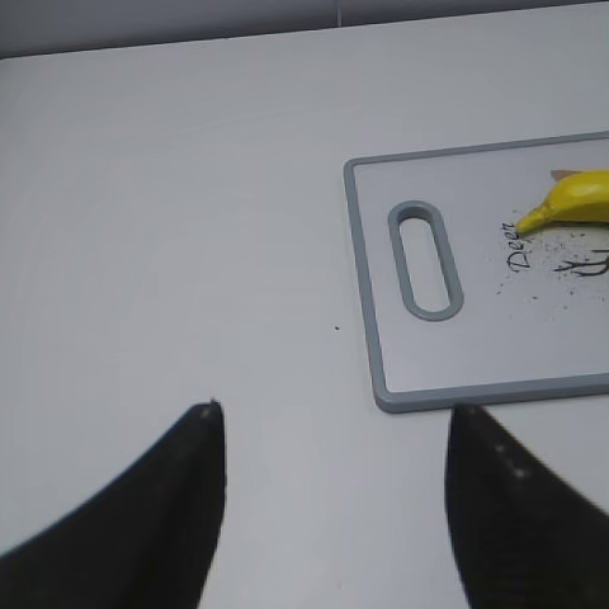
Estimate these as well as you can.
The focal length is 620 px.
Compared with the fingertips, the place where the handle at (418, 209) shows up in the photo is higher.
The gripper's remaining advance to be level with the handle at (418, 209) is 355 mm.
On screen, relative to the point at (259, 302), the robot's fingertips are lower.
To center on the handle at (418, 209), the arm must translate right.
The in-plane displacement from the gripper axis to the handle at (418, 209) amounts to 66 mm right and 37 mm down.
